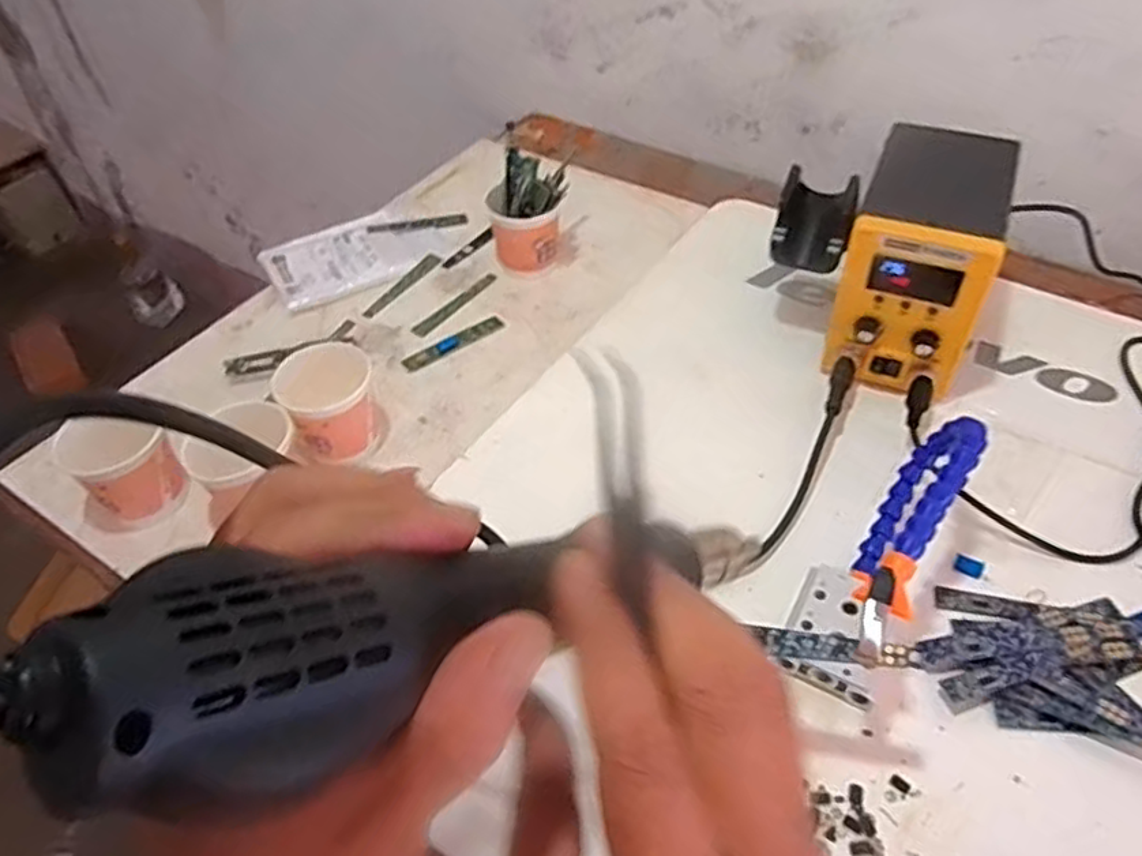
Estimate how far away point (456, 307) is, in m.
0.731
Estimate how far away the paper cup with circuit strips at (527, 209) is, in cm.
73.0
